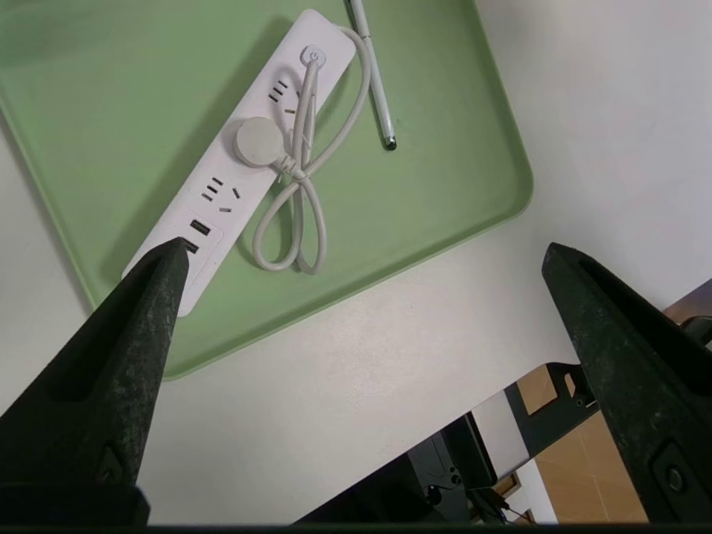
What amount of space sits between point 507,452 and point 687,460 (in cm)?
53.0

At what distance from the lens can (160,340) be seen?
0.100 m

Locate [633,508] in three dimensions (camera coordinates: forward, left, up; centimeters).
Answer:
(137.9, -77.8, -68.1)

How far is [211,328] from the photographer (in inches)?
13.17

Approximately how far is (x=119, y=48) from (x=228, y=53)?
0.074m

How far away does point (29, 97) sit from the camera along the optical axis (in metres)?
0.292

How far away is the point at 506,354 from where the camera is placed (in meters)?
0.446

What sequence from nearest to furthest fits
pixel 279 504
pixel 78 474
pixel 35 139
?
1. pixel 78 474
2. pixel 35 139
3. pixel 279 504

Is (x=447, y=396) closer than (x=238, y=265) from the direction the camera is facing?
No

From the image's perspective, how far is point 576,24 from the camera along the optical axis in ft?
1.635

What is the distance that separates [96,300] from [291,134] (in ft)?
0.565

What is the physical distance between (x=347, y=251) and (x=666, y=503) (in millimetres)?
309

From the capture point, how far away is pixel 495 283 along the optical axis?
443mm

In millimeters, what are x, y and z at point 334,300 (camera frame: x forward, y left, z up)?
(374, 17, -26)

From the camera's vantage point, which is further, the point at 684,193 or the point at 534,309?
the point at 684,193

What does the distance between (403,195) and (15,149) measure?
28.0 cm

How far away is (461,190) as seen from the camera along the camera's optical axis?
1.407 ft

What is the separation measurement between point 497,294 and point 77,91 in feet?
1.213

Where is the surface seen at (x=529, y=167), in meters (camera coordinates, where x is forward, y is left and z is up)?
(0.451, -0.159, 0.091)

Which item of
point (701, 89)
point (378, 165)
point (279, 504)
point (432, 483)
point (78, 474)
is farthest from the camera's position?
point (701, 89)

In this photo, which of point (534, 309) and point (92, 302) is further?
point (534, 309)

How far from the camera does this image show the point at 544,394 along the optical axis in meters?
0.593

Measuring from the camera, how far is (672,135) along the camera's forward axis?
0.552 m
